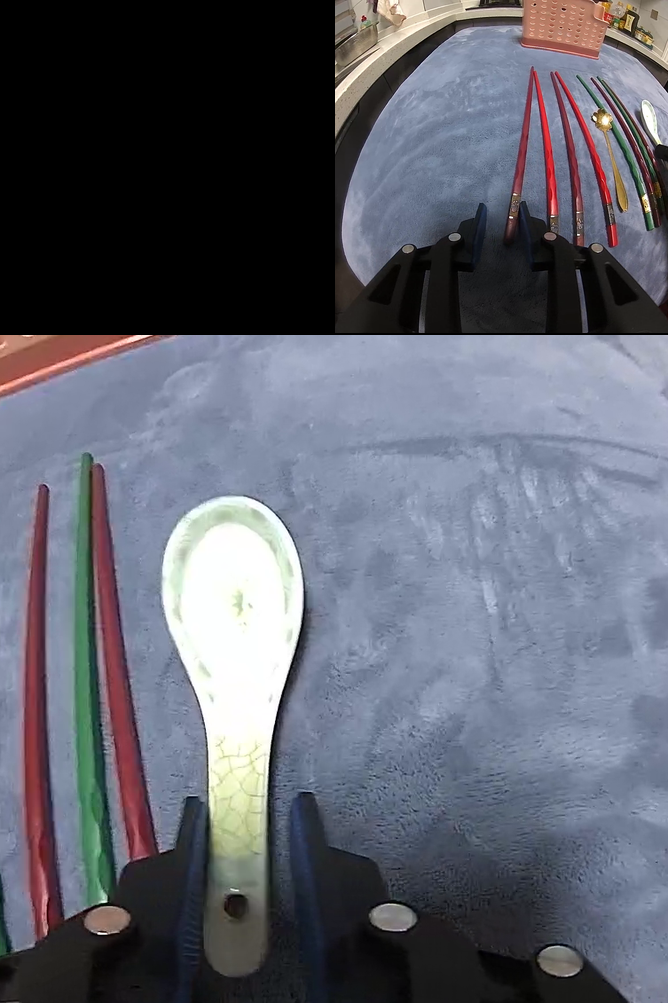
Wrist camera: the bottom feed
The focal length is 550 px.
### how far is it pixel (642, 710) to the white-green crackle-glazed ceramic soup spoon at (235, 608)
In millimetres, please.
Around 114 millimeters

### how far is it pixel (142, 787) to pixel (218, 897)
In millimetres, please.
Around 38 millimeters

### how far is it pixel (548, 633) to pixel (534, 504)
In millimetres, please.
Around 50 millimeters

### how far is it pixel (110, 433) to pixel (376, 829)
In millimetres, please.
Around 190 millimeters

